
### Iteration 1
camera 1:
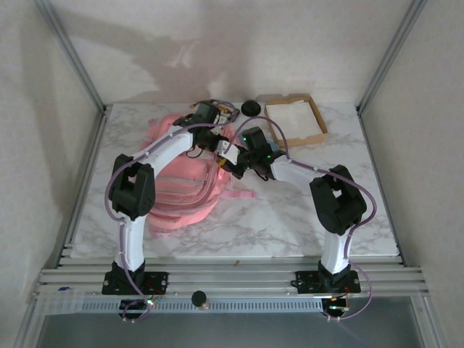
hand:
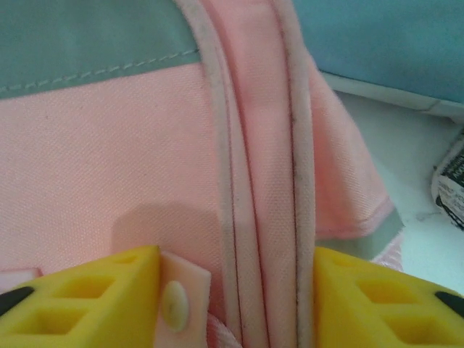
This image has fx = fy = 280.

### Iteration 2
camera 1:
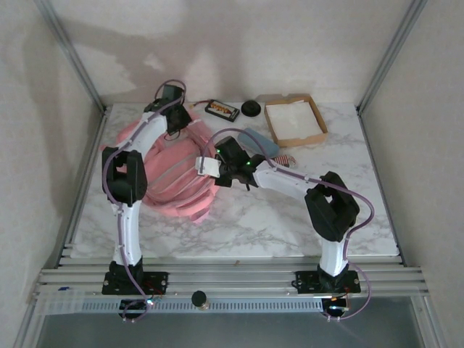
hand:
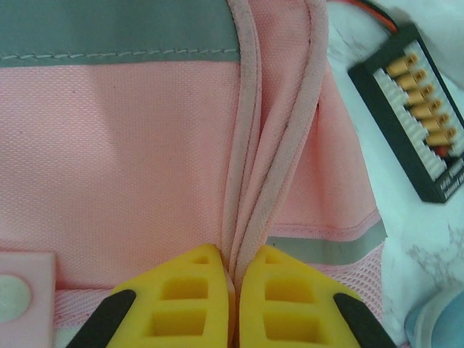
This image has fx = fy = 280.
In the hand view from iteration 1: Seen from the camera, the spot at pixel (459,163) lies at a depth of 180 millimetres.
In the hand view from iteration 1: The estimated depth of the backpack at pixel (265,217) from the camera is 80 millimetres.
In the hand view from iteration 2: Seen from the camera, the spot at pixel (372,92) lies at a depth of 224 millimetres.
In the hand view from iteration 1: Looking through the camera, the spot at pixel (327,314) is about 72 millimetres away.
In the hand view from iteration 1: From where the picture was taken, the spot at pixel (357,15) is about 162 millimetres away.
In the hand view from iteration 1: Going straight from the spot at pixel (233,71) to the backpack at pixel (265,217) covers 44 millimetres.
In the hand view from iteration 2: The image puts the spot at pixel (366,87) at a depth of 225 millimetres.
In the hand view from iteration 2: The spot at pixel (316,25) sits 82 millimetres from the camera.
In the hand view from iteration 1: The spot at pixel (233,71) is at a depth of 84 millimetres.
